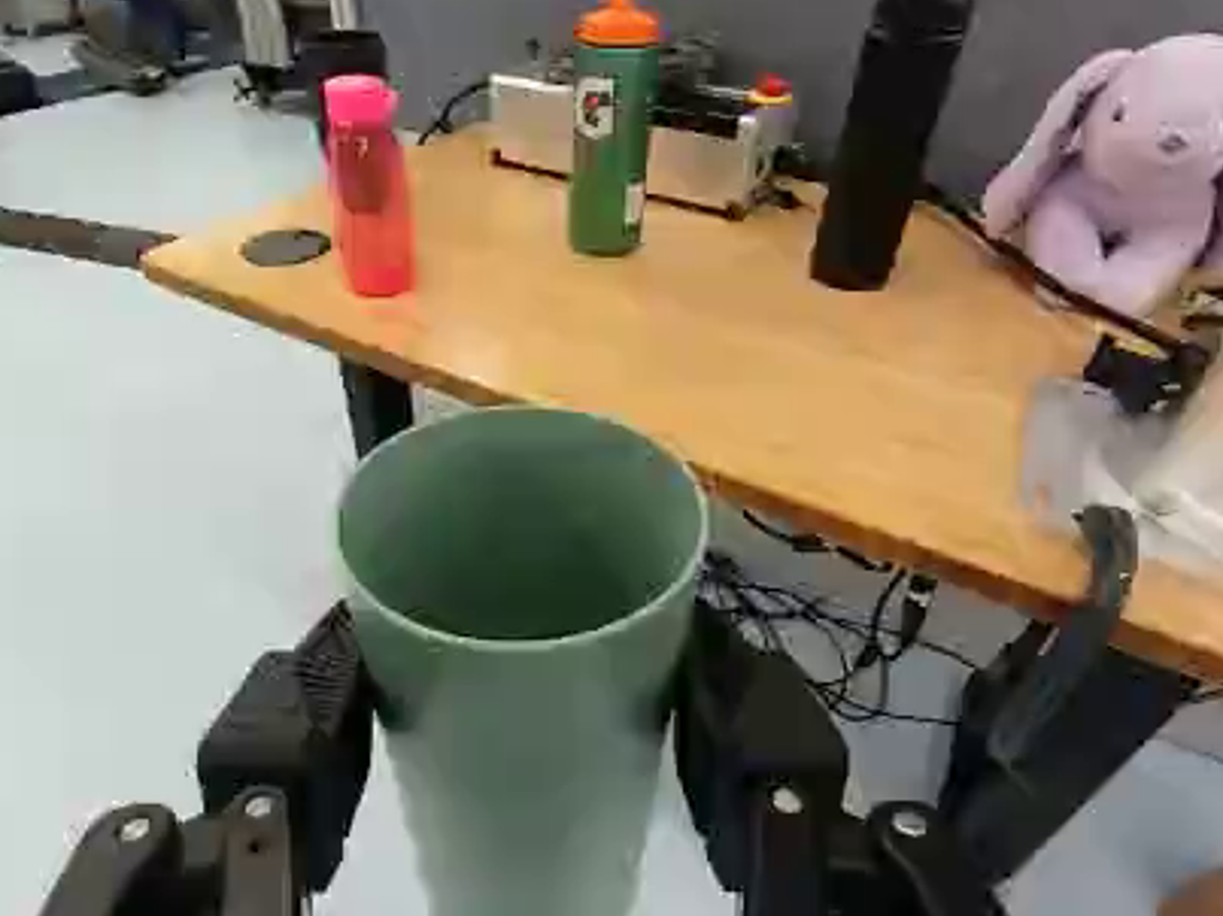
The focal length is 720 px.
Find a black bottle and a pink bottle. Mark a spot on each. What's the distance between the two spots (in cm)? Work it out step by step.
Black bottle: at (896, 110), depth ≈ 55.9 cm
Pink bottle: at (374, 186), depth ≈ 59.2 cm
Gap across the image ≈ 41.5 cm
Depth gap = 59.2 − 55.9 = 3.3 cm
Straight-line distance = √(gap across the image² + depth gap²) = √(41.5² + 3.3²) = 41.6 cm
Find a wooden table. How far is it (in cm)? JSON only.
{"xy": [793, 383], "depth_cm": 54.3}
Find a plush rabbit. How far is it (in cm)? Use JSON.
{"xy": [1157, 174], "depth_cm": 54.6}
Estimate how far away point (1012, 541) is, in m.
0.413
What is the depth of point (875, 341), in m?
0.590
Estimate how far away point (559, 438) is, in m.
0.183
